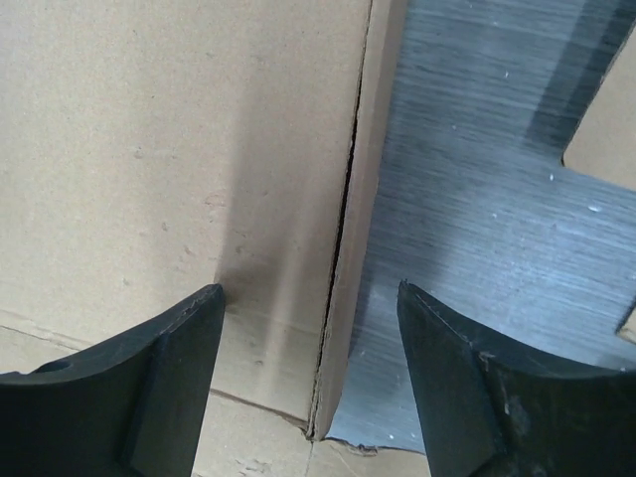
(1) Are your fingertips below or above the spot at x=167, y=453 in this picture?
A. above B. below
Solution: A
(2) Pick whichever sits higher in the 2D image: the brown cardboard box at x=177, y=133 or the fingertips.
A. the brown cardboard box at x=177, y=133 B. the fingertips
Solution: A
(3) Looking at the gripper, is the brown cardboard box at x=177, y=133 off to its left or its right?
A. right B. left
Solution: B
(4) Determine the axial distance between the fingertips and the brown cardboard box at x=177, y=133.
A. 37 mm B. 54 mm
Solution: B
